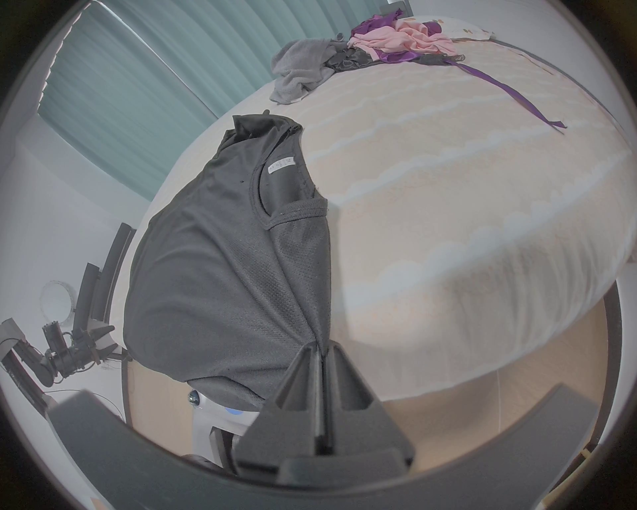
### So how far away from us is point (360, 242) in this picture, in inches?
Approx. 4.3 inches.

### Along the viewing direction, how far away is point (287, 148), in inches?
Approx. 7.4 inches.

### How far off is point (360, 242) from point (203, 123), in inches?
Approx. 76.8 inches.

